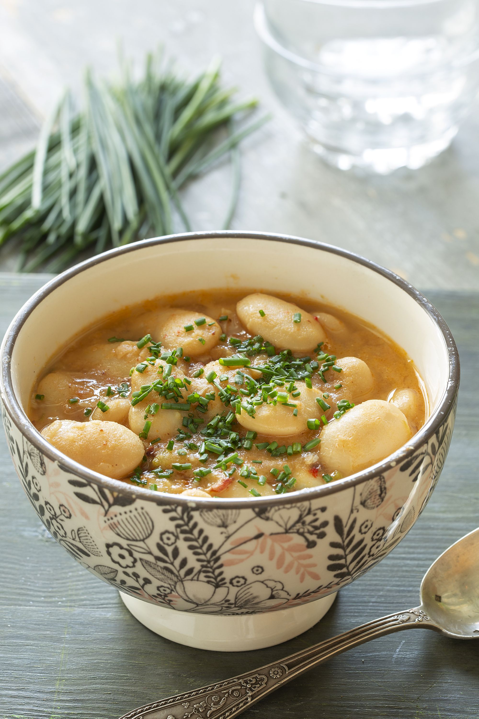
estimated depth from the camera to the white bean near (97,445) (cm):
32.3
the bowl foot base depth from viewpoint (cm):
33.2
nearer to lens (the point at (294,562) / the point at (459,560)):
point at (294,562)
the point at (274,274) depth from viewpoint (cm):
39.4
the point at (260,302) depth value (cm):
38.5
